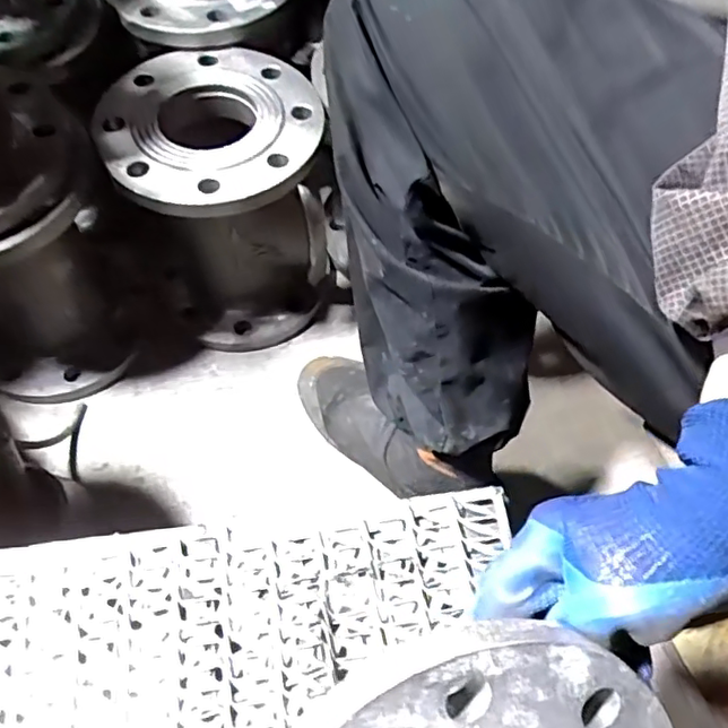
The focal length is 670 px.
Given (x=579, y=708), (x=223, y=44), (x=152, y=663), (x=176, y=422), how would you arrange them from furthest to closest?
1. (x=176, y=422)
2. (x=223, y=44)
3. (x=152, y=663)
4. (x=579, y=708)

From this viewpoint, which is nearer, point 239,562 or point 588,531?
point 588,531

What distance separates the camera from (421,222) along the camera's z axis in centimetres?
37.6

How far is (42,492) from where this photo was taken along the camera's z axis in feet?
1.789

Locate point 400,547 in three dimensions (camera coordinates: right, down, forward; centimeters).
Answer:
(2.2, 11.1, 40.7)

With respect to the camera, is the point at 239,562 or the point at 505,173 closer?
the point at 505,173

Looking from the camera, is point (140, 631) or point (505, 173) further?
point (140, 631)

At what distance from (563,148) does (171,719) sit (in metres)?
0.358

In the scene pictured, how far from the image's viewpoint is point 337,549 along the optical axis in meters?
0.406

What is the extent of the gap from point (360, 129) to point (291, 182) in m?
0.186

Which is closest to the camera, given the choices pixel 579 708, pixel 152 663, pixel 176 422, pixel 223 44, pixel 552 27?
pixel 579 708

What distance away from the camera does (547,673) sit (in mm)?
253

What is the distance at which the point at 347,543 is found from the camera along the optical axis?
1.338ft

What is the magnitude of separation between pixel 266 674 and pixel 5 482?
0.282 m

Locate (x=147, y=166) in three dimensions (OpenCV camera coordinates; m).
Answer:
(-0.176, -0.160, 0.546)

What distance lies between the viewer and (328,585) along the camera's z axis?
0.399m

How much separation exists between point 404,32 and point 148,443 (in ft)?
1.558

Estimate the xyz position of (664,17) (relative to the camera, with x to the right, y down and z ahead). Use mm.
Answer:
(142, -164, 318)

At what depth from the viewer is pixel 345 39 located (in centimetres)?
34.4

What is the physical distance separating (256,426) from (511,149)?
1.428ft

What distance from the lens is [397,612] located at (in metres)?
0.393

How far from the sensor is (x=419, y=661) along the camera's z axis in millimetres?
378

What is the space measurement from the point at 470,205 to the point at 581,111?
0.070m
